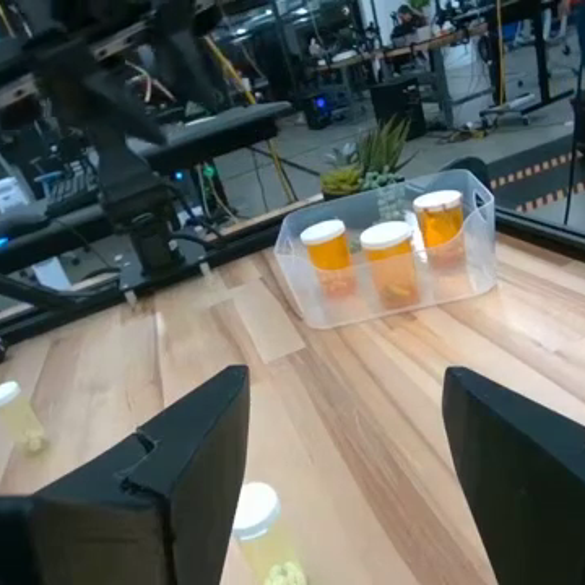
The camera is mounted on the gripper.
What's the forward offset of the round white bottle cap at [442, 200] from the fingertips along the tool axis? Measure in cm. 41
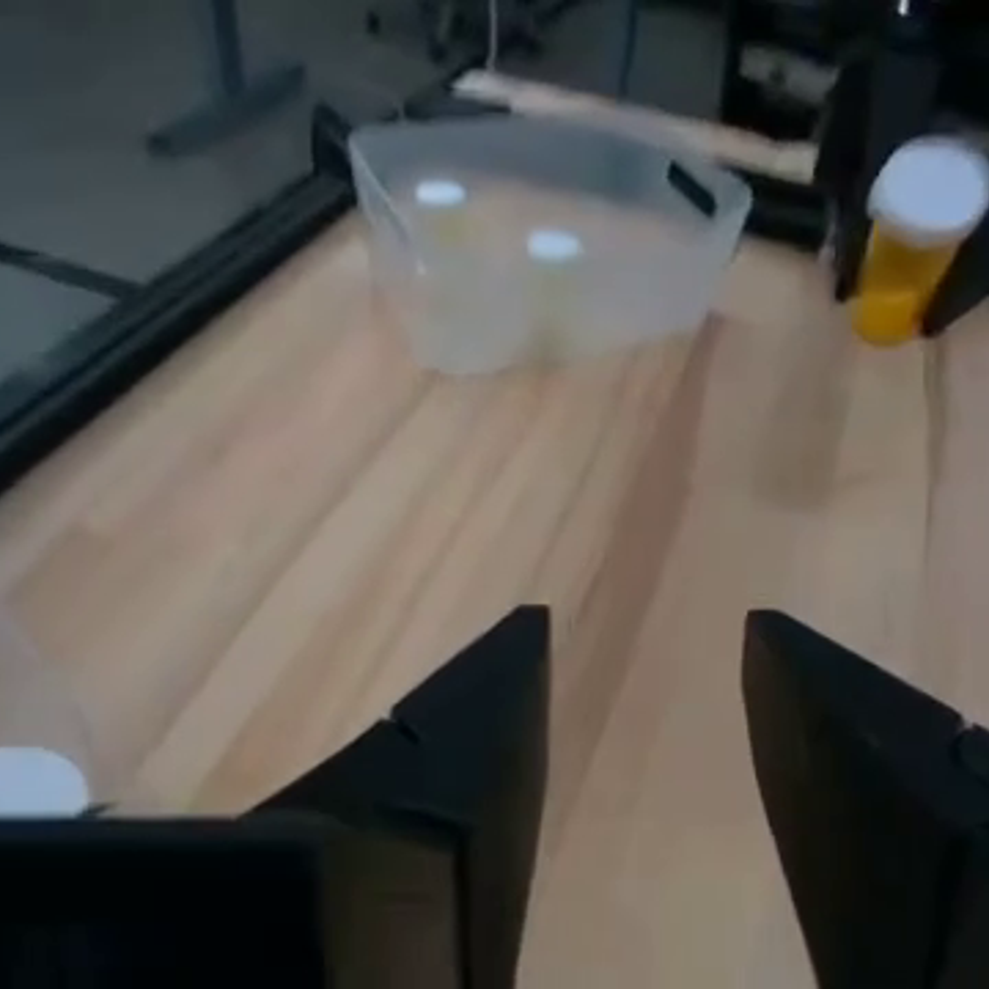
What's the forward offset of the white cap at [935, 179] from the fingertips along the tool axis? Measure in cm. 13
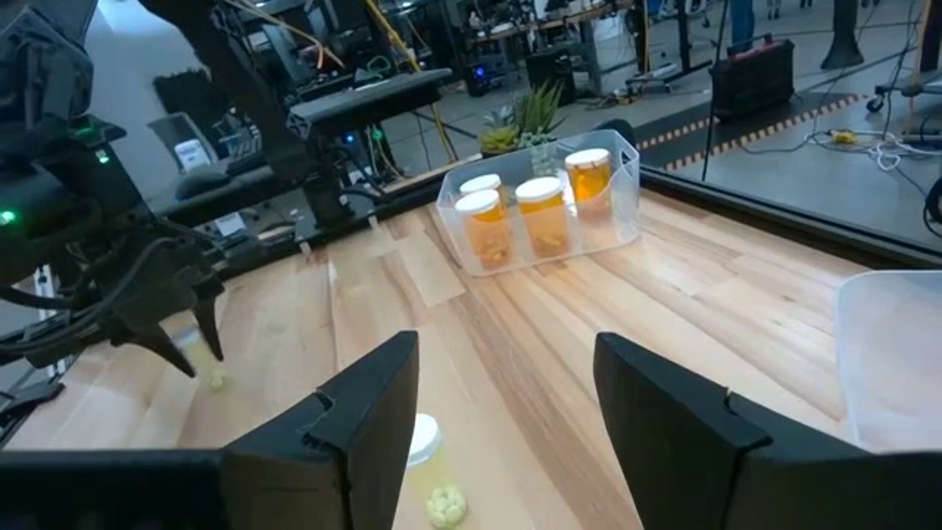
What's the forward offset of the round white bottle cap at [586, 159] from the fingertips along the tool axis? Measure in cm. 41
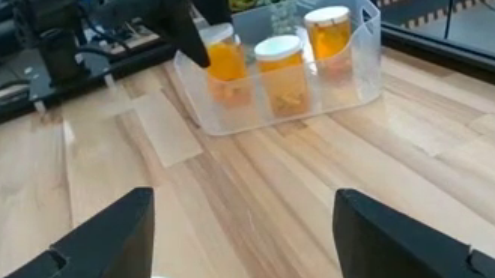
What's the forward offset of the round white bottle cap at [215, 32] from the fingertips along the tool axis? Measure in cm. 39
